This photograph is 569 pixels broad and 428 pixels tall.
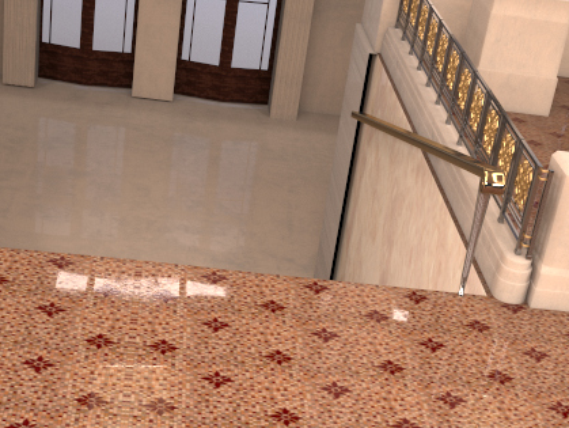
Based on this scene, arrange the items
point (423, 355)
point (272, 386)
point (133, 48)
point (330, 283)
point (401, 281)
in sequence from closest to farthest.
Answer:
point (272, 386), point (423, 355), point (330, 283), point (401, 281), point (133, 48)

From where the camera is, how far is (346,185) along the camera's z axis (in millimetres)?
12963

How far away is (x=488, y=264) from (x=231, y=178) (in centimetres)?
934

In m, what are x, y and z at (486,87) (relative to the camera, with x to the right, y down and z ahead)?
(1.31, -0.81, 7.90)

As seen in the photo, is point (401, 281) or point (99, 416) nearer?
point (99, 416)

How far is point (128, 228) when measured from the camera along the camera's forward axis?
14217mm

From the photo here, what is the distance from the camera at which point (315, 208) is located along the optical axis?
1562 centimetres

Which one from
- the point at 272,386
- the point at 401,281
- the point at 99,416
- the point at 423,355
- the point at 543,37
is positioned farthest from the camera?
the point at 543,37

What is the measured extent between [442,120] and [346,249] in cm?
312

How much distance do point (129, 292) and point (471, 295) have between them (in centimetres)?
197

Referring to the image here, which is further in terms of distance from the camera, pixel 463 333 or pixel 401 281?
pixel 401 281

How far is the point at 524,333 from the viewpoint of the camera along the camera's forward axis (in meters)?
6.49

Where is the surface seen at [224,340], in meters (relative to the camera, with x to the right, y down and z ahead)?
(-0.30, 0.63, 5.95)

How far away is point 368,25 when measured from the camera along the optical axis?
11854 mm

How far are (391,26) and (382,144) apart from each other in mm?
1316

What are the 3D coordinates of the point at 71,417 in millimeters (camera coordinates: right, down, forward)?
(-923, 879, 5129)

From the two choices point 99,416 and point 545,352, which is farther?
point 545,352

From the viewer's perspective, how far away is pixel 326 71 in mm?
19036

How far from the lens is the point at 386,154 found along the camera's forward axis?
10.4 m

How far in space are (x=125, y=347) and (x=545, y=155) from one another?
4670mm

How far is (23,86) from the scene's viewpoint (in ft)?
60.2

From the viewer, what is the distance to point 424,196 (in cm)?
875

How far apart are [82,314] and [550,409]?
2.37 meters
